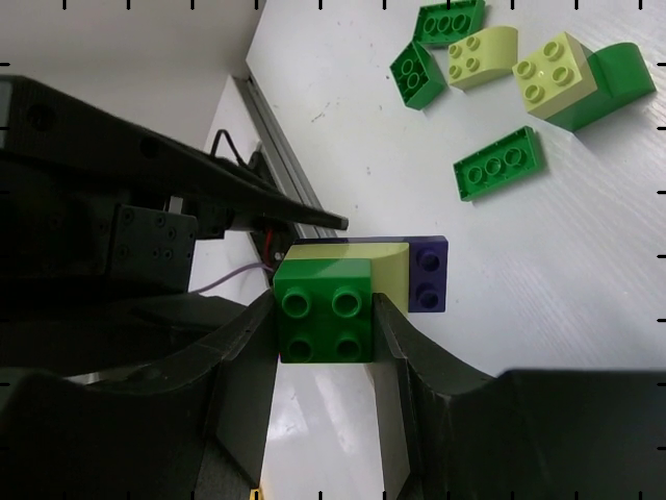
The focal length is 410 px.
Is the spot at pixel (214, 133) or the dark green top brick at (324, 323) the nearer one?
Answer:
The dark green top brick at (324, 323)
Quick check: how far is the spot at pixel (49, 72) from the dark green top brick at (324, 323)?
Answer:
Approx. 701 mm
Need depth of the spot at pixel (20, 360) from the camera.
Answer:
Approx. 122 mm
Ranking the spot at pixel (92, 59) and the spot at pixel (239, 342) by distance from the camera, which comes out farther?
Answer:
The spot at pixel (92, 59)
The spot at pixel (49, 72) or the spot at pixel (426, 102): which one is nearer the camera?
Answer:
The spot at pixel (426, 102)
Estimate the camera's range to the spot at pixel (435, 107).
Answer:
Approx. 355 mm
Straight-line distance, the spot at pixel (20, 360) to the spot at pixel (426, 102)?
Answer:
Approx. 329 mm
